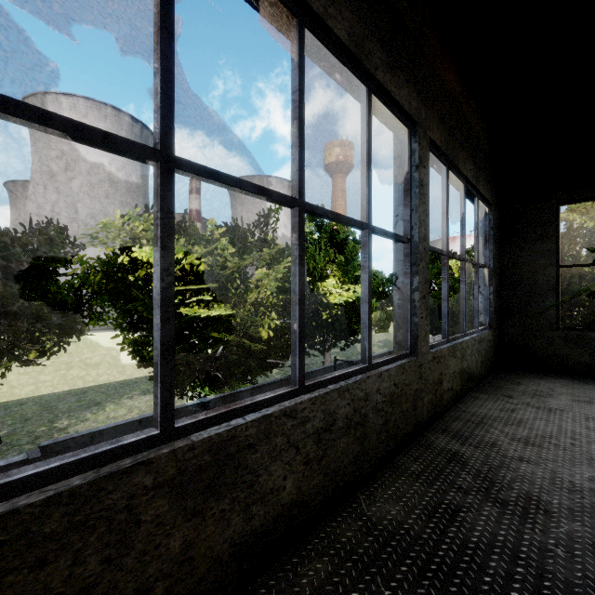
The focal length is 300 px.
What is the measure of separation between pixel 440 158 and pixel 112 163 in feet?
240

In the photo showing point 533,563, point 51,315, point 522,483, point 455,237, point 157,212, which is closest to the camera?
point 157,212

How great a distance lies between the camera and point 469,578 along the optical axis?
66.3 inches

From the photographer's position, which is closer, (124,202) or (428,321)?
(428,321)

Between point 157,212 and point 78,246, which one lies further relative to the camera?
point 78,246

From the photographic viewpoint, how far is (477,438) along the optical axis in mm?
3363

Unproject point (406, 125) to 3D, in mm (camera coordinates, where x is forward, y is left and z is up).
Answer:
(3301, -1212, 1913)

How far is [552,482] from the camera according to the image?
2555mm

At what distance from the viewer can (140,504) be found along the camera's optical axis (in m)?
1.23

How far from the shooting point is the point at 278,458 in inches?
70.4

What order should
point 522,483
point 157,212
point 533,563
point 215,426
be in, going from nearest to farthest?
point 157,212 < point 215,426 < point 533,563 < point 522,483

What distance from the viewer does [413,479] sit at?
2.61 metres

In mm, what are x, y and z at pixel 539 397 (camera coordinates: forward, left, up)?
(4738, -3857, -1592)

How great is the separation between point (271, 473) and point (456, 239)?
200ft

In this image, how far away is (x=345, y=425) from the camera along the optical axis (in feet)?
7.56

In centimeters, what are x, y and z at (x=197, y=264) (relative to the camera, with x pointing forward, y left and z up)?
(784, 263, 87)

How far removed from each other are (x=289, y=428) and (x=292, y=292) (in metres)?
0.88

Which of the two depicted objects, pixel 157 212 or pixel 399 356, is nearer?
pixel 157 212

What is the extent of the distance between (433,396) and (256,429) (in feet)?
9.41

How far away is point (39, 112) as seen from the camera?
1.05 meters

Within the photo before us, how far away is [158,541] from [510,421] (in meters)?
4.23

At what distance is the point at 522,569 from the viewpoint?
174 cm

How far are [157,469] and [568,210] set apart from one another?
15.5m
